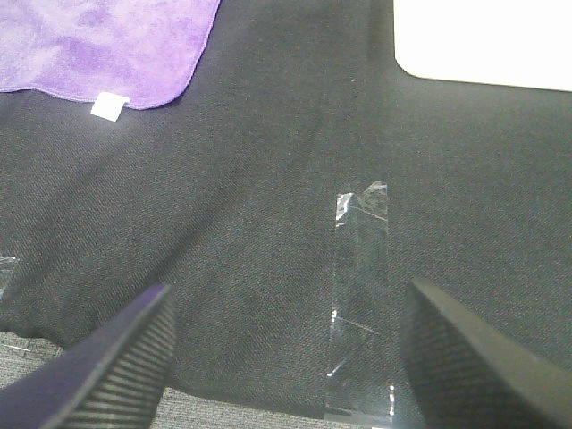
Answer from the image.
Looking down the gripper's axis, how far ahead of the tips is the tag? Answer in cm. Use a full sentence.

The fingertips would come level with the tag after a forward move of 35.7cm.

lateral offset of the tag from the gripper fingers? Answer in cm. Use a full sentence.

Centering the tool tip on the tag calls for a sideways translation of 16.9cm to the left.

